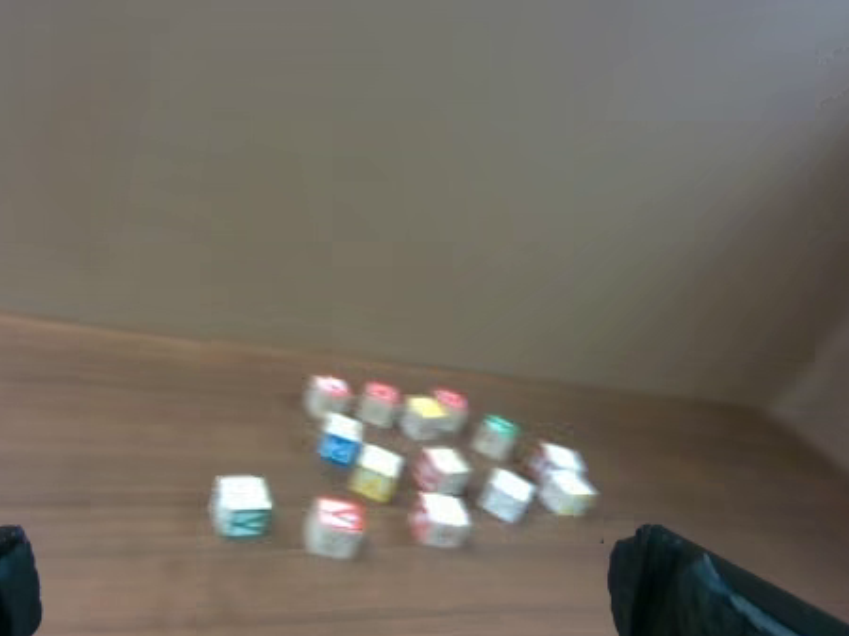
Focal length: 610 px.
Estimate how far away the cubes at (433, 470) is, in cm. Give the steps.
Real span ≈ 4.9 cm
Endpoints: (414, 470), (470, 470)
Span in pixels = 470 - 414 = 56 px
Depth = focal length · real span / span in pixels = 610 · 4.9 / 56 = 53.4 cm
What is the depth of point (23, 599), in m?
0.09
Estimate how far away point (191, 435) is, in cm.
50.9
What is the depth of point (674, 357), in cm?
84.1
